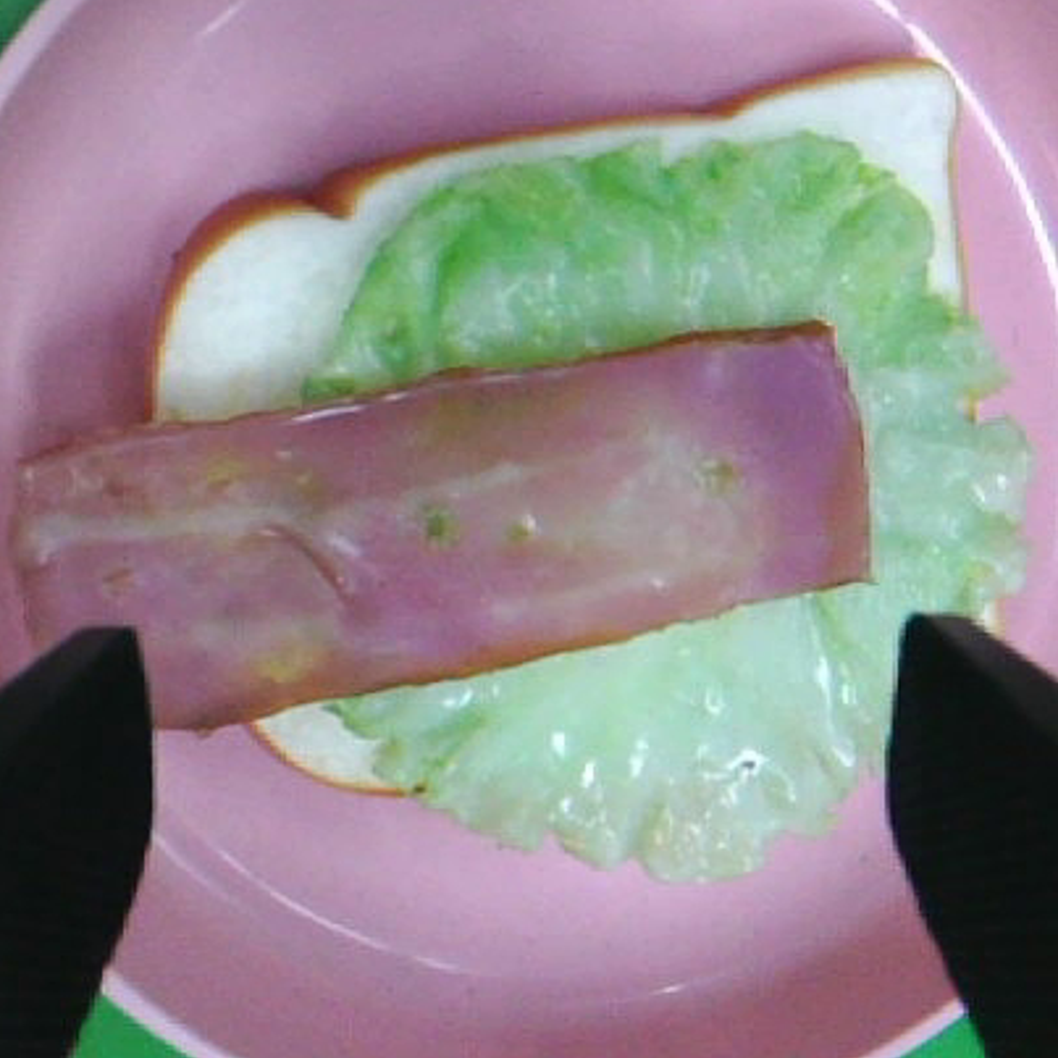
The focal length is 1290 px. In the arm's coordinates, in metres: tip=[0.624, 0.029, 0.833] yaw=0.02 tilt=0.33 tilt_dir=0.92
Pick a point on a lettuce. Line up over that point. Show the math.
Lettuce: pixel (670, 746)
Going straight down, the gripper lands at: (412, 547)
Gap right in the picture ≈ 0.042 m
Gap up in the picture ≈ -0.035 m
Picture right, in the arm's axes = (cos(yaw), sin(yaw)) = (cos(0.02), sin(0.02)) = (1.000, 0.020)
Picture up, in the arm's axes = (-sin(yaw), cos(yaw)) = (-0.020, 1.000)
Move = gap right * picture right + gap up * picture up = 0.042 * (1.000, 0.020) + (-0.035) * (-0.020, 1.000) = (0.043, -0.034) m
New position = tip + move = (0.624, 0.029) + (0.043, -0.034) = (0.667, -0.005) m
Length of the move = sqrt(0.043^2 + (-0.034)^2) = 0.055 m
Lined up before moving (within 0.02 m)? 0.055 >= 0.02, so no
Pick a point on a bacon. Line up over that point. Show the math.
Bacon: pixel (465, 521)
Going straight down, the gripper lands at: (412, 547)
Gap right in the picture ≈ 0.007 m
Gap up in the picture ≈ 0.004 m
Picture right, in the arm's axes = (cos(yaw), sin(yaw)) = (cos(0.02), sin(0.02)) = (1.000, 0.020)
Picture up, in the arm's axes = (-sin(yaw), cos(yaw)) = (-0.020, 1.000)
Move = gap right * picture right + gap up * picture up = 0.007 * (1.000, 0.020) + 0.004 * (-0.020, 1.000) = (0.007, 0.004) m
New position = tip + move = (0.624, 0.029) + (0.007, 0.004) = (0.631, 0.033) m
Length of the move = sqrt(0.007^2 + 0.004^2) = 0.008 m
Lined up before moving (within 0.02 m)? 0.008 < 0.02, so yes
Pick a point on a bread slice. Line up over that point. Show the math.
Bread slice: pixel (269, 274)
Going straight down, the gripper lands at: (412, 547)
Gap right in the picture ≈ -0.020 m
Gap up in the picture ≈ 0.038 m
Picture right, in the arm's axes = (cos(yaw), sin(yaw)) = (cos(0.02), sin(0.02)) = (1.000, 0.020)
Picture up, in the arm's axes = (-sin(yaw), cos(yaw)) = (-0.020, 1.000)
Move = gap right * picture right + gap up * picture up = -0.020 * (1.000, 0.020) + 0.038 * (-0.020, 1.000) = (-0.021, 0.038) m
New position = tip + move = (0.624, 0.029) + (-0.021, 0.038) = (0.603, 0.067) m
Length of the move = sqrt((-0.021)^2 + 0.038^2) = 0.043 m
Lined up before moving (within 0.02 m)? 0.043 >= 0.02, so no
